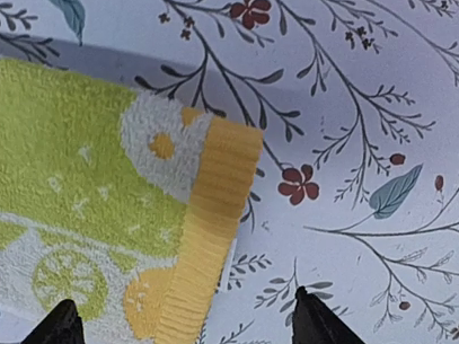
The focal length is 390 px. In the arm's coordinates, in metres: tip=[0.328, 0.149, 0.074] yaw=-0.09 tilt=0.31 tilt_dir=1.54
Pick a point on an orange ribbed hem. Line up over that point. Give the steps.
Orange ribbed hem: at (232, 146)
Spot straight below the gripper: (189, 242)
Gap right in the picture ≈ 0.016 m
Gap up in the picture ≈ 0.039 m
Picture right, in the arm's axes = (cos(yaw), sin(yaw)) = (cos(-0.09), sin(-0.09)) = (0.996, -0.090)
Picture up, in the arm's axes = (-sin(yaw), cos(yaw)) = (0.090, 0.996)
Move = gap right × picture right + gap up × picture up = 0.016 × (0.996, -0.090) + 0.039 × (0.090, 0.996) = (0.019, 0.037) m
Goal = tip + move = (0.328, 0.149) + (0.019, 0.037) = (0.347, 0.186) m
Length of the move = √(0.019² + 0.037²) = 0.042 m
Lined up to begin with (within 0.02 m)? 0.042 ≥ 0.02, so no
